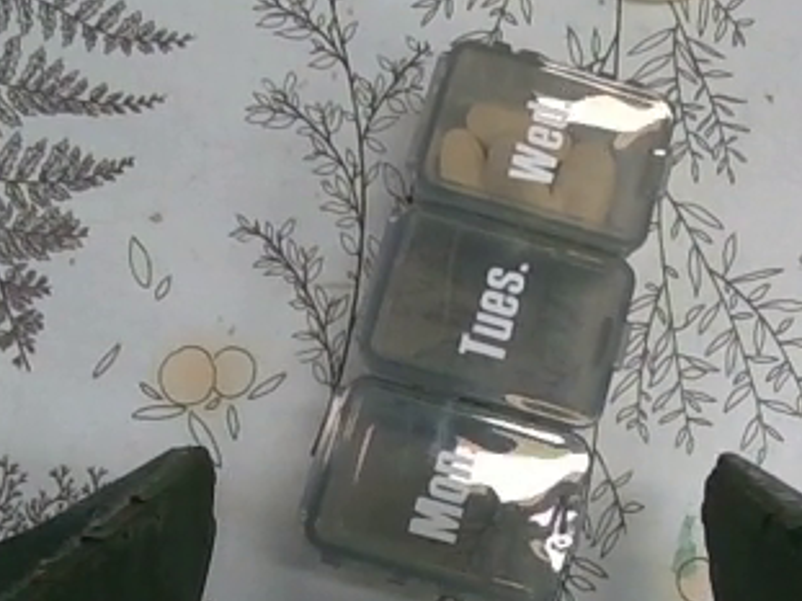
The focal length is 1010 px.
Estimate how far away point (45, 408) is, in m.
0.169
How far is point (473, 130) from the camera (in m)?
0.159
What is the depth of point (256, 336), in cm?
17.4
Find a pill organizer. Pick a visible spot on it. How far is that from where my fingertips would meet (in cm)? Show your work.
Where the fingertips would meet: pixel (452, 480), depth ≈ 14.9 cm
Pill organizer: pixel (527, 140), depth ≈ 15.9 cm
Forward = object depth − fingertip depth = 15.9 − 14.9 = 1.0 cm
Right of the fingertips ≈ 1.2 cm
Down from the fingertips ≈ -5.2 cm
Straight-line distance = √(forward² + right² + down²) = √(1.0² + 1.2² + (-5.2)²) = 5.4 cm
